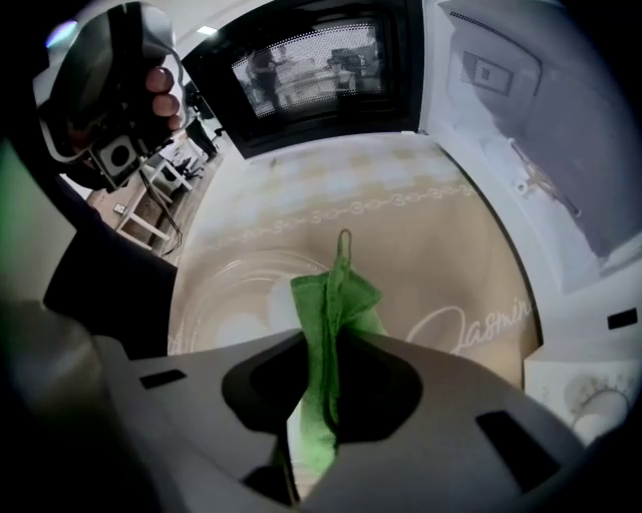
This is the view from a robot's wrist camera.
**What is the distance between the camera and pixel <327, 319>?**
96 millimeters

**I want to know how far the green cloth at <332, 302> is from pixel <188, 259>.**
260 millimeters

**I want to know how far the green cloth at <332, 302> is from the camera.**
98 millimeters

